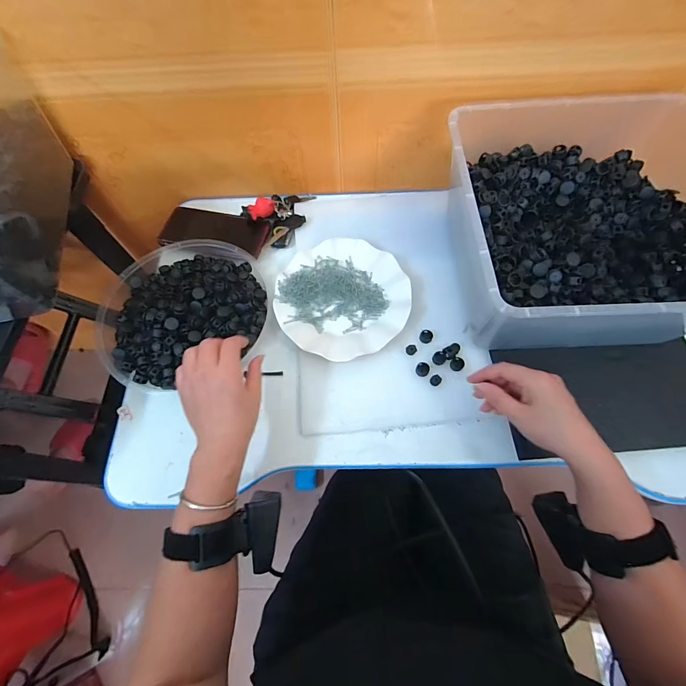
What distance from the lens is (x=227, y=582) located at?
0.323m

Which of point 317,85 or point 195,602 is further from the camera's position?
point 317,85

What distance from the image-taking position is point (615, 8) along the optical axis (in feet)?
1.305

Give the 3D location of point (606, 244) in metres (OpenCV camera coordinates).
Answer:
(0.325, -0.122, 0.434)

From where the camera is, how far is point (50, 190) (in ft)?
1.442

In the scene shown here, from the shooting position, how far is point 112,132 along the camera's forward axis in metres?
0.503

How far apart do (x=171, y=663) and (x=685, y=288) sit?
62.2cm

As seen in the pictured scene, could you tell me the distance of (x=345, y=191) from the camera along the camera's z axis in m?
0.602

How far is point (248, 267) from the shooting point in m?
0.514

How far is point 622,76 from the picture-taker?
0.459 m

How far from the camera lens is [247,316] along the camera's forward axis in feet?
1.564

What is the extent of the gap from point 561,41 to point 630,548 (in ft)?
1.851

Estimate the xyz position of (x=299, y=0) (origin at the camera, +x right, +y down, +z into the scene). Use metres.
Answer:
(-0.047, -0.363, 0.372)

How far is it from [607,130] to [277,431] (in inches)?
25.44

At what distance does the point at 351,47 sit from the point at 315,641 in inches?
26.30

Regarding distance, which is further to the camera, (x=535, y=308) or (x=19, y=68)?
(x=19, y=68)

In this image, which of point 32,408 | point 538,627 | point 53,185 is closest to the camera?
point 538,627

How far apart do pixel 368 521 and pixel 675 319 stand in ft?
1.554

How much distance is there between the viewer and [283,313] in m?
0.474

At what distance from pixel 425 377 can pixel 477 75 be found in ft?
1.322

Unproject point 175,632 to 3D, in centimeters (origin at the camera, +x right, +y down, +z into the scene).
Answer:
(-13.4, 23.2, 28.2)

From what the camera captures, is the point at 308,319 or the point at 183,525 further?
the point at 308,319

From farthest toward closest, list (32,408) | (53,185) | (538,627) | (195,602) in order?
(32,408) > (53,185) > (538,627) > (195,602)
